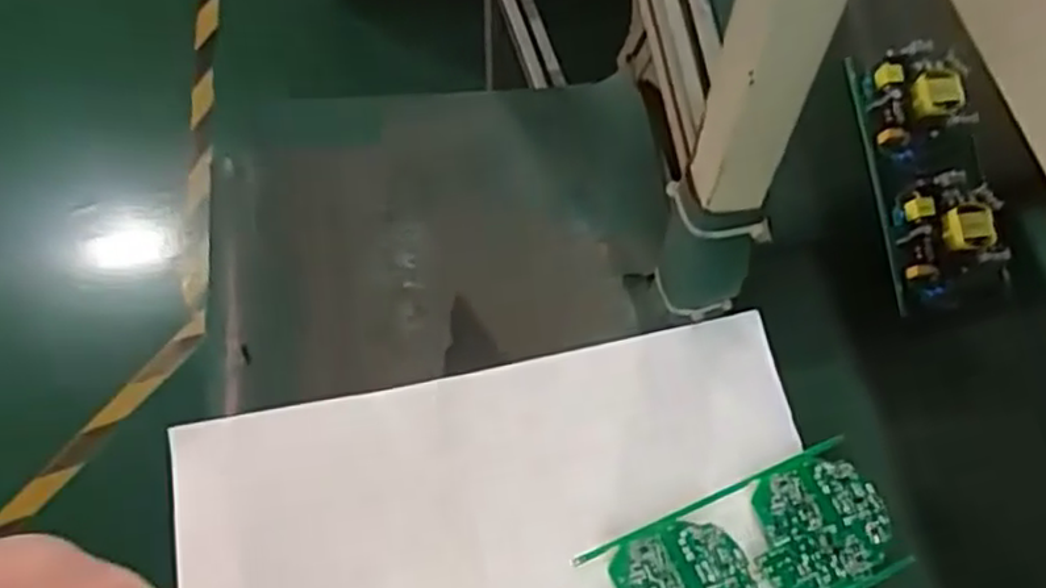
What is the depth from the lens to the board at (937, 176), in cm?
63.0
